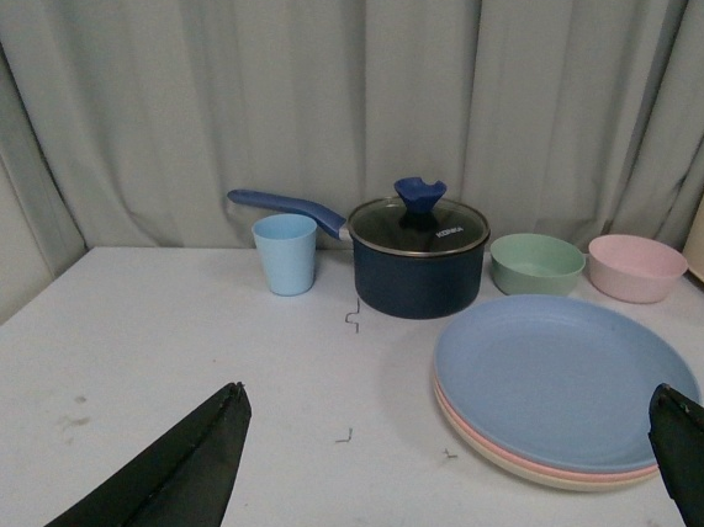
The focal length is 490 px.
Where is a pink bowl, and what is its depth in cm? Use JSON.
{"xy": [614, 270], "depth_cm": 60.7}
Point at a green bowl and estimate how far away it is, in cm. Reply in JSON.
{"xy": [533, 264], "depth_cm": 67.8}
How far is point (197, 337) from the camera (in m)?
0.537
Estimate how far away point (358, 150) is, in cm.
61.8
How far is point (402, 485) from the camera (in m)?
0.382
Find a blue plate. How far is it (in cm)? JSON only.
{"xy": [551, 376], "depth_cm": 47.4}
